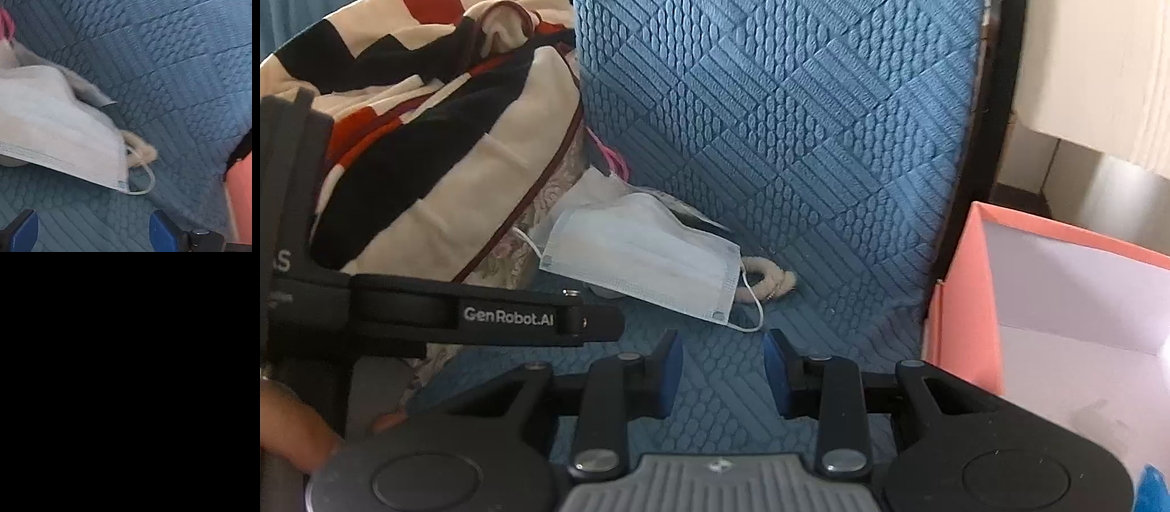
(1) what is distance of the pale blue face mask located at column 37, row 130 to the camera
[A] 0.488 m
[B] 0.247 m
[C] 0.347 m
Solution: [B]
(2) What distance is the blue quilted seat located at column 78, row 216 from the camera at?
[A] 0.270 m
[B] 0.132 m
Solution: [A]
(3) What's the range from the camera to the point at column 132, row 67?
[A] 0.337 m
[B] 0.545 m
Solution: [A]
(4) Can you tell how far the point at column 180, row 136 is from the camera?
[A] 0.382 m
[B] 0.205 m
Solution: [A]
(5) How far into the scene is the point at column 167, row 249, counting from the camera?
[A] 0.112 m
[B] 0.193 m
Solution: [A]
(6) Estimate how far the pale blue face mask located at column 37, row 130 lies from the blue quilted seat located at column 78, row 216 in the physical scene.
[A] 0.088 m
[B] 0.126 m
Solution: [A]
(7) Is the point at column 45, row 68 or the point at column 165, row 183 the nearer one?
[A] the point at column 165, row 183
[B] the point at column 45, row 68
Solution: [B]
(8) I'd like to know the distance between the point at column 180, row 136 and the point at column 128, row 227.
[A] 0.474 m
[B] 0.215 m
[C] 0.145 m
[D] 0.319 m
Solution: [C]
